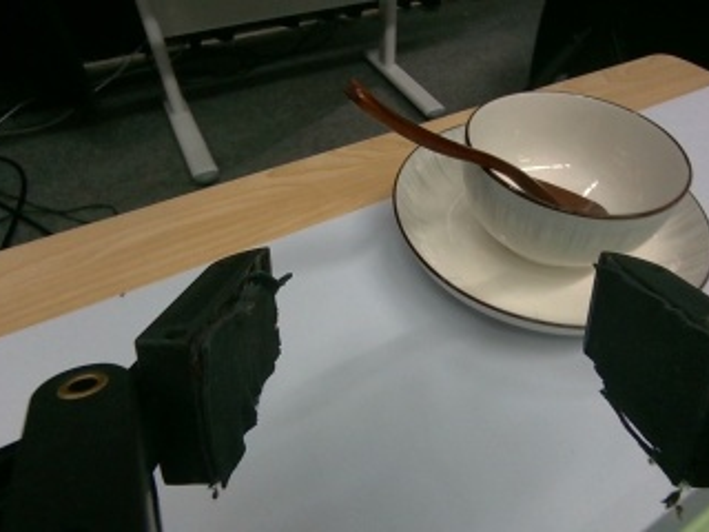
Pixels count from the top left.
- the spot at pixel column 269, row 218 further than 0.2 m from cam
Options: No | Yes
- Yes
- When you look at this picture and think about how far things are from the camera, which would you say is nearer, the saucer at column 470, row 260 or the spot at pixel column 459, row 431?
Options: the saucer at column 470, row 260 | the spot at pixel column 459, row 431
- the spot at pixel column 459, row 431
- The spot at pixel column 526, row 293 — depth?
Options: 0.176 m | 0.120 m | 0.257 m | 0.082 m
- 0.257 m
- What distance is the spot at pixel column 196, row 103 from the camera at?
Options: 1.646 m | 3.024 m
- 1.646 m
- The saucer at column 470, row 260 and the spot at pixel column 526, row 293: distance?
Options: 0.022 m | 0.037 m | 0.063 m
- 0.037 m
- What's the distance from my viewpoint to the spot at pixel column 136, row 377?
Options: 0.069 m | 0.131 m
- 0.069 m
